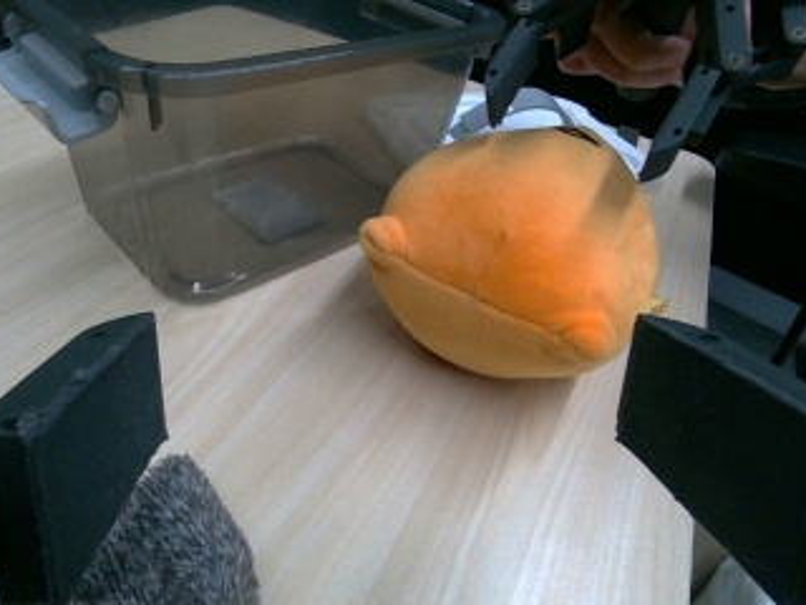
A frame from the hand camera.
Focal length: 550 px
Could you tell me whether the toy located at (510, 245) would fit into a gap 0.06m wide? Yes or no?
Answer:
No
